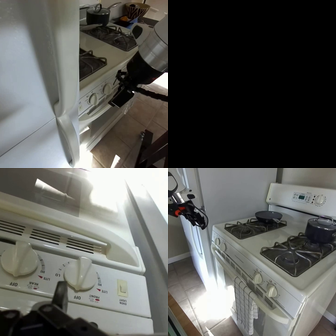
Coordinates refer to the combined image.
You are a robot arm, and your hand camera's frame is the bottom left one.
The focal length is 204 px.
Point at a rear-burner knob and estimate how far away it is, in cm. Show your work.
Position in the image: (19, 259)
Opposite edges: (6, 271), (33, 249)
Apparent size = √((33 − 6)² + (271 − 249)²) = 35 px
Actual size ≈ 5.0 cm
Depth = focal length × actual size ÷ apparent size = 204 × 5.0 ÷ 35 = 29.1 cm
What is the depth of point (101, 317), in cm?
27.4
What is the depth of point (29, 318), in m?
0.11
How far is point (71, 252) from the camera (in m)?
0.33
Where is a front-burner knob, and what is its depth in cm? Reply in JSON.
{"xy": [80, 274], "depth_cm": 29.4}
